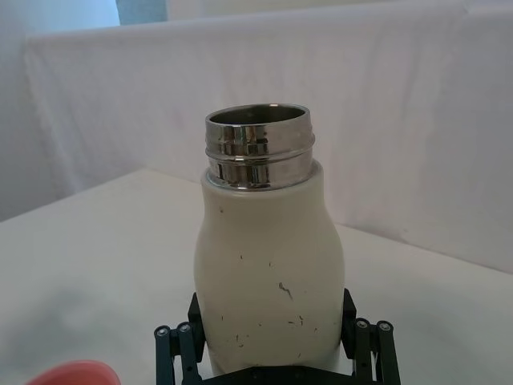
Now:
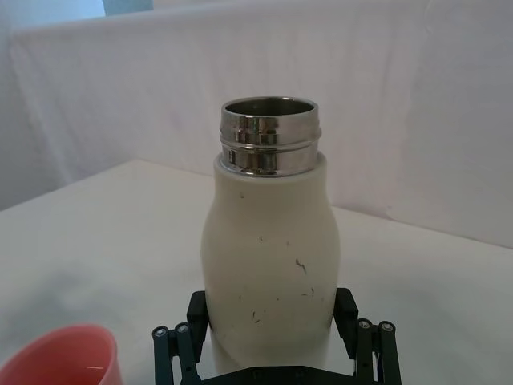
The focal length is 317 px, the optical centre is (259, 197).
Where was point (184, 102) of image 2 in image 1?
[195, 114]
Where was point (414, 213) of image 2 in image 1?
[430, 238]
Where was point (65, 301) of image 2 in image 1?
[67, 321]
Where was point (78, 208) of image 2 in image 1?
[85, 219]
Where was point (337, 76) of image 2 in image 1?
[353, 95]
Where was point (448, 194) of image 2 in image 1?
[467, 220]
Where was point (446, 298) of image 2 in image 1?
[467, 334]
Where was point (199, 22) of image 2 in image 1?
[214, 34]
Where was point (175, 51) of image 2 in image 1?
[188, 63]
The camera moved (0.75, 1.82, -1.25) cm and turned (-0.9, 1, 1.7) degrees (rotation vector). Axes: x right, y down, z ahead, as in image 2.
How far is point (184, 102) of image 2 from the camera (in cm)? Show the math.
In image 1: (195, 114)
Lens distortion: small
Corrected for the turn = (195, 114) rotated by (0.9, -1, -1.7) degrees = (186, 110)
Shift in y = 110 - 102 = 8 px, too small to triangulate
Depth ≈ 57.0 cm
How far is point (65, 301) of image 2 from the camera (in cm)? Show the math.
In image 1: (67, 321)
Lens distortion: small
Corrected for the turn = (67, 321) rotated by (0.9, -1, -1.7) degrees = (64, 322)
Shift in y = 322 - 301 = 21 px
Pixels from centre = 322 - 197 = 125 px
Depth = (focal length * move down - pixels from centre * move ahead) / shift = (317 * 1.82 - 125 * (-1.25)) / 21 = (576.94 - (-156.25)) / 21 = 733.19 / 21 = 34.9 cm
